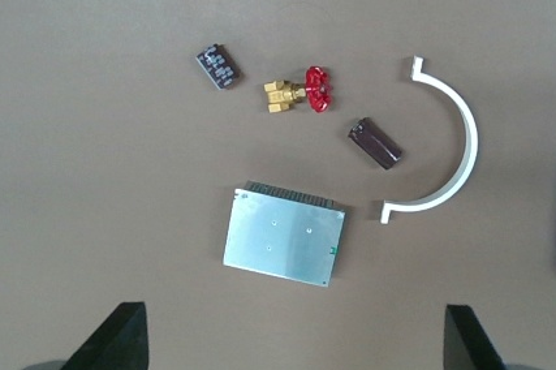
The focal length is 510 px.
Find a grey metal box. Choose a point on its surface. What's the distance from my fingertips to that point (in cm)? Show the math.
Where the fingertips would meet: at (295, 332), depth: about 16.4 cm
Grey metal box: at (284, 232), depth: about 59.2 cm
Forward = object depth - fingertip depth = 59.2 - 16.4 = 42.8 cm
Right of the fingertips: about -4.0 cm
Down from the fingertips: about 4.5 cm
Straight-line distance = sqrt(forward^2 + right^2 + down^2) = sqrt(42.8^2 + (-4.0)^2 + 4.5^2) = 43.2 cm
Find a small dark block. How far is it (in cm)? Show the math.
Location: (365, 134)
Opposite edges: (355, 124), (395, 162)
Size in the image = sqrt((395 - 355)^2 + (162 - 124)^2) = 55 px
Real size: about 6.3 cm
Distance from the camera = focal length * real size / size in the image = 510 * 6.3 / 55 = 58.4 cm
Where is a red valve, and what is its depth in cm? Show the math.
Location: (318, 86)
Opposite edges: (317, 67), (317, 112)
Size in the image = 112 - 67 = 45 px
Real size: about 5.0 cm
Distance from the camera = focal length * real size / size in the image = 510 * 5.0 / 45 = 56.7 cm
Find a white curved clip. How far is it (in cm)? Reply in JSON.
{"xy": [434, 199], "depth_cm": 59.1}
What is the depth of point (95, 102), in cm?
61.0
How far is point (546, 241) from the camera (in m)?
0.618
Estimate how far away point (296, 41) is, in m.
0.585
